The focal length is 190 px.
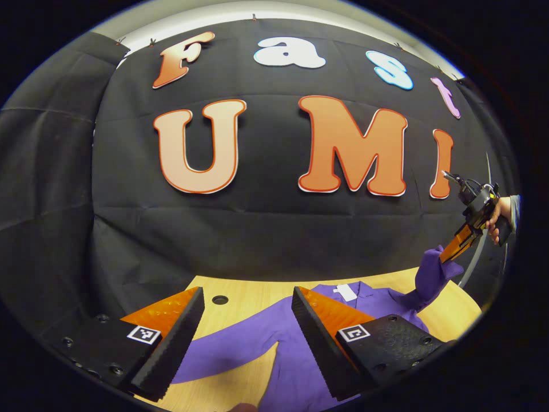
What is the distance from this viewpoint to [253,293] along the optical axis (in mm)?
582

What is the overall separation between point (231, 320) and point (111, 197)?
2.151ft

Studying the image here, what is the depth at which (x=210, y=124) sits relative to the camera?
0.485 metres

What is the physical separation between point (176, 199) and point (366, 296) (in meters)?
0.780

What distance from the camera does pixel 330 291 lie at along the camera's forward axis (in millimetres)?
589

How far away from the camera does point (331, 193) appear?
0.538m

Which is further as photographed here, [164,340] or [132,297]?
[132,297]

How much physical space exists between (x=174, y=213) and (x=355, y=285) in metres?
0.753

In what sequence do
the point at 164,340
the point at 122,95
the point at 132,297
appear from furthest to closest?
the point at 132,297
the point at 122,95
the point at 164,340

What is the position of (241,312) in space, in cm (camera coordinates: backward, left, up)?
(-47.4, 9.1, -37.6)

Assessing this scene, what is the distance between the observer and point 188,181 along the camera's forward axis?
0.530m

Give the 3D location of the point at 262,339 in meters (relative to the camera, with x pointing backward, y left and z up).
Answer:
(-0.362, 0.012, -0.401)

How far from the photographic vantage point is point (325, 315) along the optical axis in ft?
0.312

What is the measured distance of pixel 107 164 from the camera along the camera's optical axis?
45.5 cm

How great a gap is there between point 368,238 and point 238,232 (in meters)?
0.469

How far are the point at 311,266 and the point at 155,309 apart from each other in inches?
24.90

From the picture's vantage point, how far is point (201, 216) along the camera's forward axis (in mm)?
571

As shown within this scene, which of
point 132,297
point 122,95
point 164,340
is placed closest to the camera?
point 164,340

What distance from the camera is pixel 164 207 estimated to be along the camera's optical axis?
552 mm

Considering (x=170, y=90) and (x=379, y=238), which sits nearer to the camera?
(x=170, y=90)

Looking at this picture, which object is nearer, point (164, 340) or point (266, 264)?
point (164, 340)

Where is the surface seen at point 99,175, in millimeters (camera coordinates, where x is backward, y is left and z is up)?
(-447, 653, 142)

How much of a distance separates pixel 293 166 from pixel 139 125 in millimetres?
571
